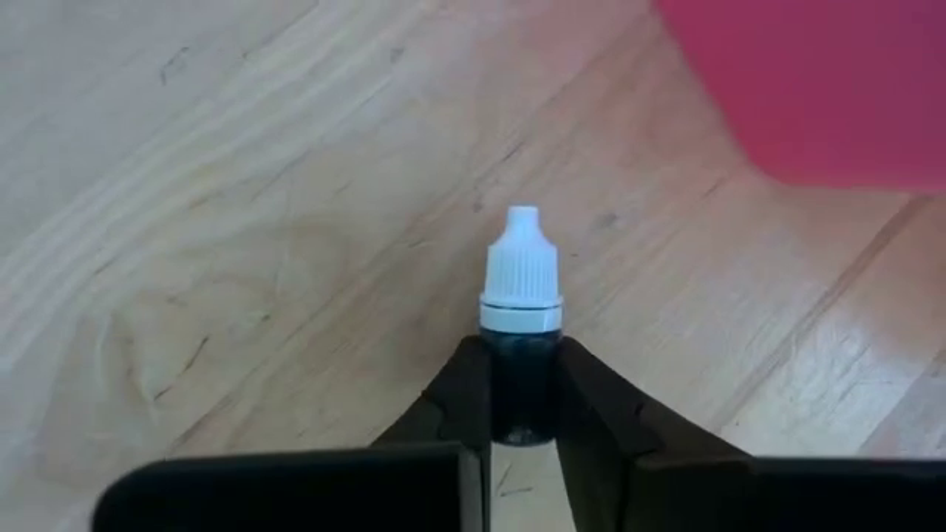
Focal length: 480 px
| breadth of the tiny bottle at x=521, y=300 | 16 millimeters |
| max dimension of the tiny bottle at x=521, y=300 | 49 millimeters |
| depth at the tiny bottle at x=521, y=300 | 96 millimeters |
